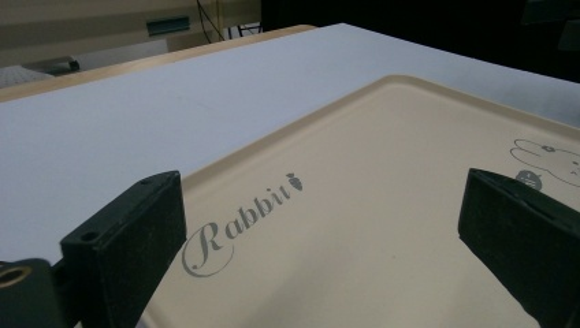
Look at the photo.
Tell me the depth offset from the spot at pixel (293, 294) to the spot at pixel (73, 19).
a: 177 cm b: 48 cm c: 92 cm
c

the spot at pixel (435, 85) further from lens than the spot at pixel (316, 137)
a: No b: Yes
b

I'd like the distance from the camera to the spot at pixel (360, 204).
a: 11 cm b: 3 cm c: 6 cm d: 21 cm
d

Tell me the distance between the camera and the spot at pixel (386, 235).
a: 2 cm b: 5 cm c: 9 cm d: 19 cm
d

Checking: how far is the spot at pixel (423, 246) from my camera right now?
a: 80 cm b: 169 cm c: 18 cm d: 38 cm
c

how far is it the spot at pixel (423, 246) to the spot at pixel (293, 294)
a: 9 cm b: 19 cm
a

